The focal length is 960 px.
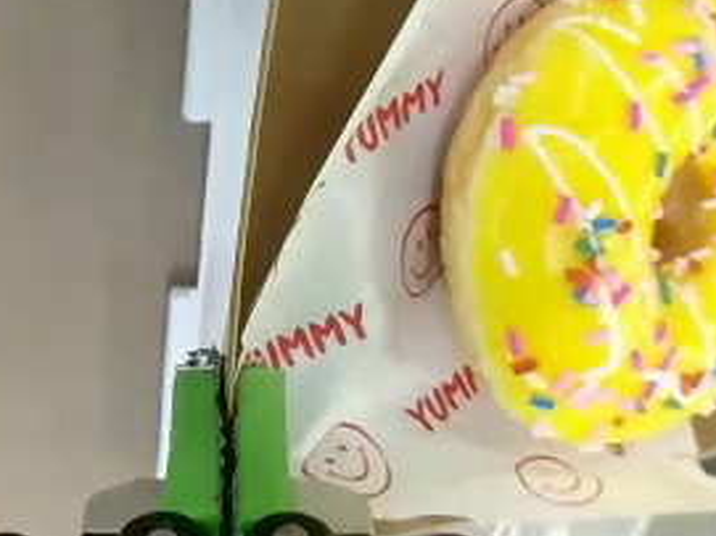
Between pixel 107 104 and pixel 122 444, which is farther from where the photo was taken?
pixel 122 444

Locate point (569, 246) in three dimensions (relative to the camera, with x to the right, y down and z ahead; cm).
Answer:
(3.4, -0.3, 15.2)

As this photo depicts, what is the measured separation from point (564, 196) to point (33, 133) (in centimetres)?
39.4

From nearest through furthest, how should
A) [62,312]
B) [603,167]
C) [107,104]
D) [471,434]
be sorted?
[603,167]
[471,434]
[107,104]
[62,312]

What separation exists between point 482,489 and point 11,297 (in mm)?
410

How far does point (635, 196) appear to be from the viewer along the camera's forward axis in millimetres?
152

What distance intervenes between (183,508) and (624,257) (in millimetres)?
82

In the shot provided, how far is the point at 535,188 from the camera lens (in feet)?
0.492

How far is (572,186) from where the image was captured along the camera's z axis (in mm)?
150

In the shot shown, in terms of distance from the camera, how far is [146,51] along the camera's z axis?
477mm

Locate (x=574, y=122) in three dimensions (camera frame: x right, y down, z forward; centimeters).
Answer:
(3.5, -2.2, 14.9)

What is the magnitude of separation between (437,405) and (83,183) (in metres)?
0.373

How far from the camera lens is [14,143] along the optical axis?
18.98 inches

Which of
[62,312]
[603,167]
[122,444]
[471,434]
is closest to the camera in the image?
[603,167]

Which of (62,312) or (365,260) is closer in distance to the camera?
(365,260)

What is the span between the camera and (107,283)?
1.745ft

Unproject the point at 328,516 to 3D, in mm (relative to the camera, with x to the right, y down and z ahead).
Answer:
(-3, 31, 117)

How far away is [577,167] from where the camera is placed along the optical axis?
149 mm

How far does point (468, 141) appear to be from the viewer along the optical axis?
15.4 cm

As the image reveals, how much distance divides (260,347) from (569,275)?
0.169ft

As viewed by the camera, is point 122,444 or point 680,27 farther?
point 122,444

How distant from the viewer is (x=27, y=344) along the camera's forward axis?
539 mm

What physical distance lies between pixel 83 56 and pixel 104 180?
7.1 cm
